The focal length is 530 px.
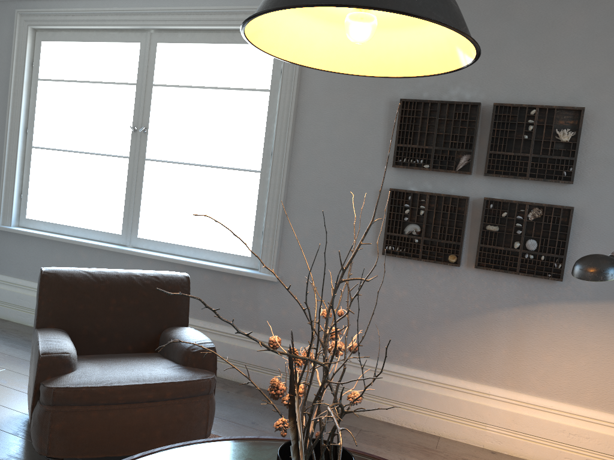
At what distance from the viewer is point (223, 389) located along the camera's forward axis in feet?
11.5

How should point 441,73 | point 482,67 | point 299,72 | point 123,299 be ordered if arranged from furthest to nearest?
point 299,72 → point 482,67 → point 123,299 → point 441,73

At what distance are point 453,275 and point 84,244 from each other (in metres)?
2.75

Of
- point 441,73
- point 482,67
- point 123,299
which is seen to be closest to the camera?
point 441,73

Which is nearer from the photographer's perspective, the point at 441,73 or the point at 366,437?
the point at 441,73

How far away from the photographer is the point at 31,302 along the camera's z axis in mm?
4339

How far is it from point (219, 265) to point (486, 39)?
7.32ft

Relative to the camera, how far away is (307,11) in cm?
125

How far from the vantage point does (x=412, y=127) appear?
324 cm

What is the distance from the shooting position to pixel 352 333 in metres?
3.41

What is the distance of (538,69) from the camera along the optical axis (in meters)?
3.00

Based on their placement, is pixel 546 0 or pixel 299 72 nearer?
pixel 546 0

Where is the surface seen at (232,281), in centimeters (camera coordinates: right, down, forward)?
(-52, 38, 372)

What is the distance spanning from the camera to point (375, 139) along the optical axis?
3340mm

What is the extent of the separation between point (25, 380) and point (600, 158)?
3.60 metres

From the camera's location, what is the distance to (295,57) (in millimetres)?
1326

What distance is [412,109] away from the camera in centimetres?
319

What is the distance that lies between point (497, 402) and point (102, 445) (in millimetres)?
2142

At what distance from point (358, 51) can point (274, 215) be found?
2282mm

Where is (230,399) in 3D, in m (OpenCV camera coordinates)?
(-0.48, 1.09, 3.36)

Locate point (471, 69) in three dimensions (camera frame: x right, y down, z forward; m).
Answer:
(0.97, -0.93, 3.13)

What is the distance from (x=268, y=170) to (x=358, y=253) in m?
0.86

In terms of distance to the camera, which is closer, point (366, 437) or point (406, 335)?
point (366, 437)
